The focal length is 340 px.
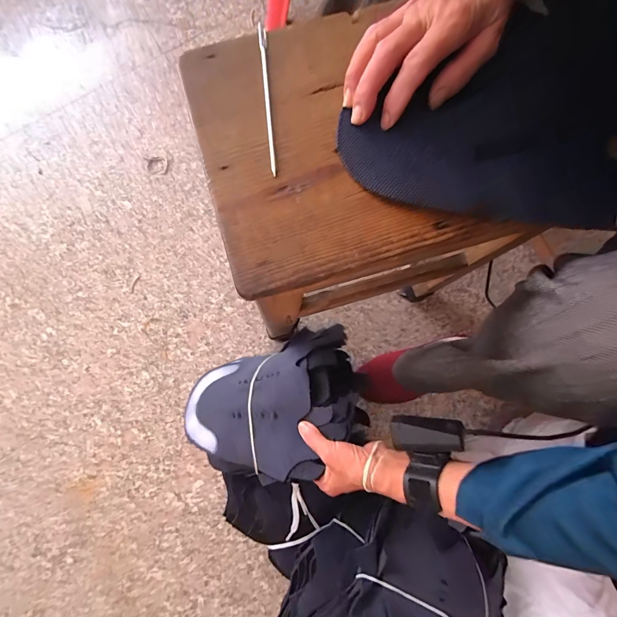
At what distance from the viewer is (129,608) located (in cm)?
56.9

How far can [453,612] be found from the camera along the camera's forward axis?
0.42m

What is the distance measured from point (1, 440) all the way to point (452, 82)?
870 millimetres

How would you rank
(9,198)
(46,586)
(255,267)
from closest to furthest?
1. (255,267)
2. (46,586)
3. (9,198)

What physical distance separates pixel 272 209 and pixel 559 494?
312 millimetres

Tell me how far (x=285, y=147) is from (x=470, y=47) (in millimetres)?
160

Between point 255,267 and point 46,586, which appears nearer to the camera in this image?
point 255,267

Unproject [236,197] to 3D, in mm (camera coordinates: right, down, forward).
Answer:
(-58, -89, 270)

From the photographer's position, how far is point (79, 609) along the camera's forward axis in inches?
22.17

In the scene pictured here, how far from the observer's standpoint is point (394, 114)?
0.901 feet

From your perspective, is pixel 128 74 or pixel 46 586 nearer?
pixel 46 586

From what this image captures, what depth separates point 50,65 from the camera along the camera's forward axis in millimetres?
886

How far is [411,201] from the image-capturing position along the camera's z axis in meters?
0.28

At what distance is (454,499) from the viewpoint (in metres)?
0.33

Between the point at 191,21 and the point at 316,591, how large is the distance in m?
1.14

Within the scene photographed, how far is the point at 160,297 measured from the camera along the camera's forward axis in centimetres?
66.8

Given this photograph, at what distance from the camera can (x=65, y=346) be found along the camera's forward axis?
641 millimetres

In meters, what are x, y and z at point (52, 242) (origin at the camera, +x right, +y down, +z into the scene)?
(-0.533, -0.137, 0.673)

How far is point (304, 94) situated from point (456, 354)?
0.31 meters

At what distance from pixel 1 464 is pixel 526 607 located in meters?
0.86

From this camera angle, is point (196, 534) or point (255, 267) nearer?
point (255, 267)

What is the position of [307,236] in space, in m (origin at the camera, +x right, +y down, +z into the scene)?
(-0.002, -0.056, 0.269)

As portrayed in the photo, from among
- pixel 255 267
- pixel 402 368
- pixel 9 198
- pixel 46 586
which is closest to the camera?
pixel 255 267
